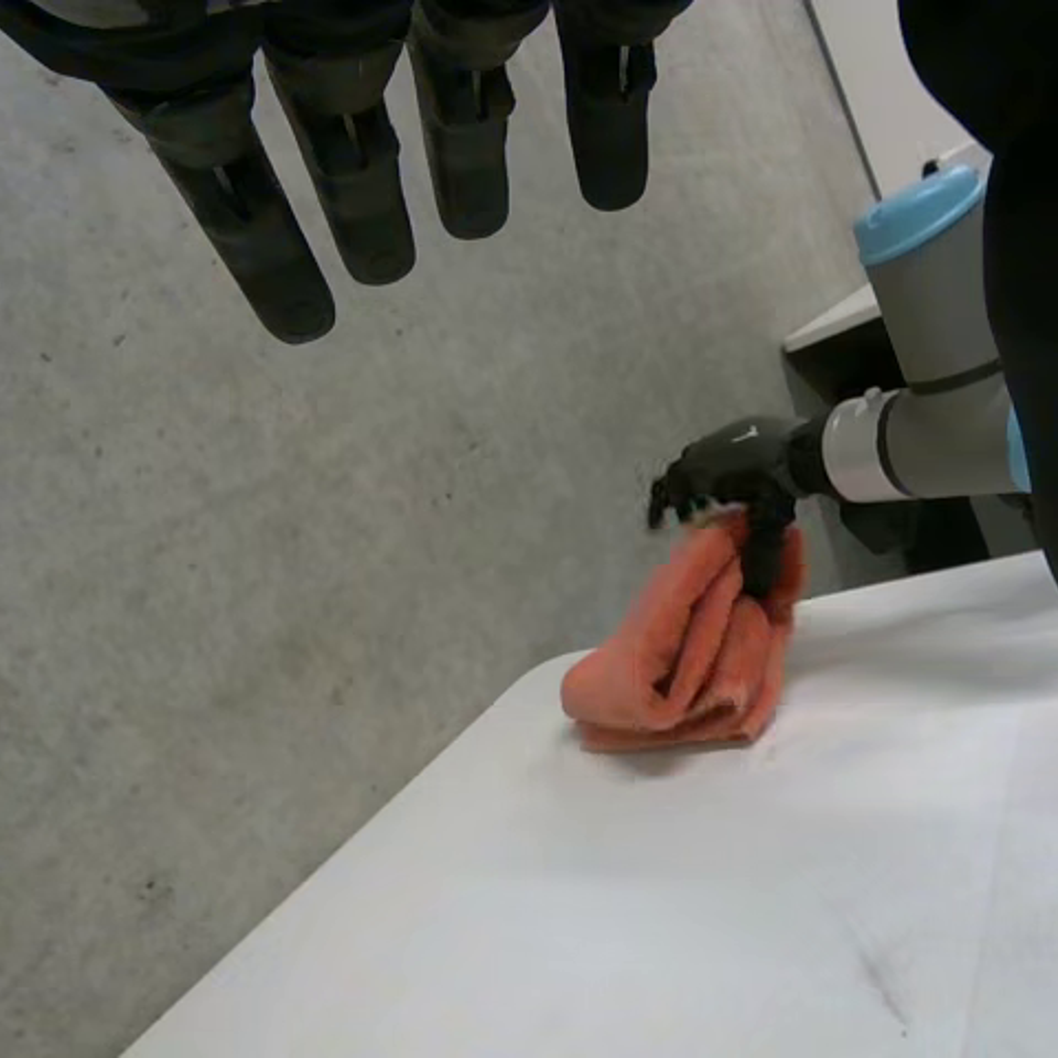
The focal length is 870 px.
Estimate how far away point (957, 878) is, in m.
0.384
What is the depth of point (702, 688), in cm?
59.4
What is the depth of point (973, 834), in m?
0.406
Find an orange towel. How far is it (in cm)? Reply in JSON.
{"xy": [691, 666], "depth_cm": 58.1}
